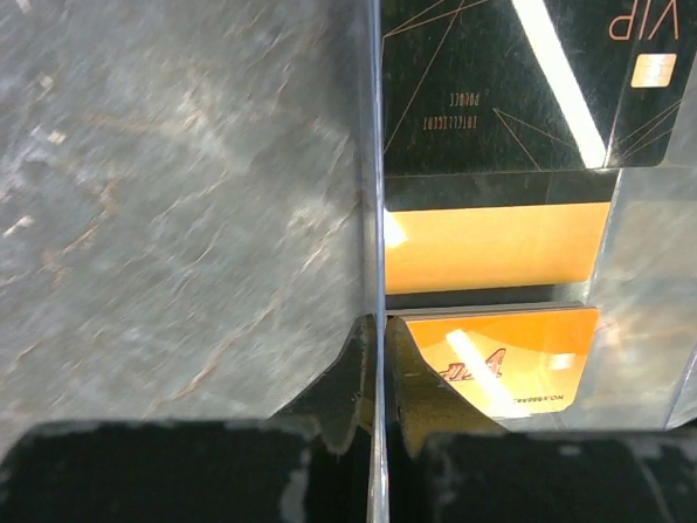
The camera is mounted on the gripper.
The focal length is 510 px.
Input: Depth to the point at (543,77), please. Use millimeters.
Output: 136 millimetres
Input: Quick one: how much further out is the point at (123,262) than the point at (528,105) in millimeters?
Output: 38 millimetres
Input: Along the viewing direction, how far away is the point at (281,129) in millimeters?
Output: 159 millimetres
Input: how far away is the point at (95,213) from the camera in this shot
Use millimeters.
Output: 167 millimetres
Input: What's the camera's distance to the point at (630,214) in millimeters?
Output: 191 millimetres
Input: How far off is the point at (145,194) from whoever took this picture in millimeters?
Output: 166 millimetres
Input: Distance from the point at (95,213) to the point at (123,262) in millimeters?
Output: 19 millimetres
